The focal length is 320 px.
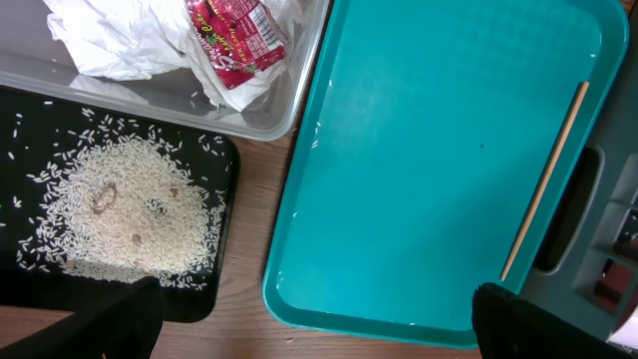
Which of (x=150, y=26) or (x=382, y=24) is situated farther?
(x=382, y=24)

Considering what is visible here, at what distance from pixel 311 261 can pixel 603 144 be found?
33.8cm

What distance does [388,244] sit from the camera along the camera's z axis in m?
0.36

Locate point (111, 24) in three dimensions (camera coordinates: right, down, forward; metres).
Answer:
(-0.164, -0.124, 0.252)

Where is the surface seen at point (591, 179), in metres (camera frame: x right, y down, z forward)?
(0.296, -0.003, 0.349)

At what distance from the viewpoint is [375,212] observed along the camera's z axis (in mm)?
350

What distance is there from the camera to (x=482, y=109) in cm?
33.9

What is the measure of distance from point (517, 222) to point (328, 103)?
0.27 m

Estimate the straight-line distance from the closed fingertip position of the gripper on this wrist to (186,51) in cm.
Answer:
23.7

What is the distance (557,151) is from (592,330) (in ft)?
0.62

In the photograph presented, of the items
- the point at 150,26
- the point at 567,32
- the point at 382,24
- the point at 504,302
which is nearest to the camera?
the point at 504,302

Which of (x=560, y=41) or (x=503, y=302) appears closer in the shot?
(x=503, y=302)

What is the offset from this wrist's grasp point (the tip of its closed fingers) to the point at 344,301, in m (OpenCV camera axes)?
(0.029, 0.105, 0.277)

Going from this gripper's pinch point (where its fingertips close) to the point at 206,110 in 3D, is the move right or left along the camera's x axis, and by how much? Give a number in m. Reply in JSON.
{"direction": "left", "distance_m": 0.095}

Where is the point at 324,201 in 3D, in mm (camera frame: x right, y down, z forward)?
(5, 22, 339)

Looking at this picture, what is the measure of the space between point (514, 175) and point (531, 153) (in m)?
0.03

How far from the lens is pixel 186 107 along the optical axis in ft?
0.90

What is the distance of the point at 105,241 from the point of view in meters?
0.31

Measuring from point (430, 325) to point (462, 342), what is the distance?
0.147 feet

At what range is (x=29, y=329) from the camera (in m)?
0.33

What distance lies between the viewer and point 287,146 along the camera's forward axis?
321mm

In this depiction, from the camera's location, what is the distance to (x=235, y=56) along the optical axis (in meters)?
0.26

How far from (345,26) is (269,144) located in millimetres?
131

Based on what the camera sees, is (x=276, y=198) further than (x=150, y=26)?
Yes

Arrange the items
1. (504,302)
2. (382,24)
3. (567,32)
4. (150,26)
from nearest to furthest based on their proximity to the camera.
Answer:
(504,302)
(150,26)
(382,24)
(567,32)

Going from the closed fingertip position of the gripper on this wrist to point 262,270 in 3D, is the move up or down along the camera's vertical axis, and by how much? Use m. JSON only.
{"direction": "down", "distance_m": 0.063}

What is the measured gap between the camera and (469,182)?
1.172ft
